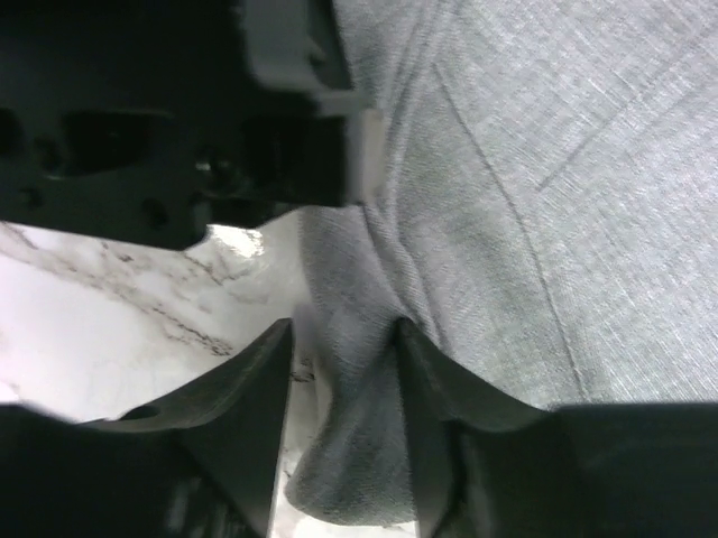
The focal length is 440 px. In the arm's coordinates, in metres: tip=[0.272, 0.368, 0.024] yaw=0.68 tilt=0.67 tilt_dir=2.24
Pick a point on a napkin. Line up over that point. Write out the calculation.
Napkin: pixel (539, 168)
Where the gripper would land: (344, 329)
Error right in the image ~ 0.065 m
Error up in the image ~ 0.053 m
Image right, in the arm's axes = (cos(yaw), sin(yaw)) = (cos(0.68), sin(0.68)) = (0.778, 0.629)
Image up, in the arm's axes = (-sin(yaw), cos(yaw)) = (-0.629, 0.778)
Move = error right * image right + error up * image up = 0.065 * (0.778, 0.629) + 0.053 * (-0.629, 0.778) = (0.017, 0.082) m
New position = tip + move = (0.272, 0.368) + (0.017, 0.082) = (0.289, 0.450) m
Distance to move = sqrt(0.017**2 + 0.082**2) = 0.084 m
Lined up already (within 0.02 m)? 0.084 >= 0.02, so no
